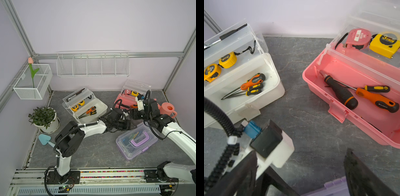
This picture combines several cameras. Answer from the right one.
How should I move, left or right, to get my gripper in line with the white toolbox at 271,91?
Left

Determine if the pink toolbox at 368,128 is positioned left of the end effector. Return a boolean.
False

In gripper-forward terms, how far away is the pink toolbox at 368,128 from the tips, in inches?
4.5 in

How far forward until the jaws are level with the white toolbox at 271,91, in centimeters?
23.9 cm

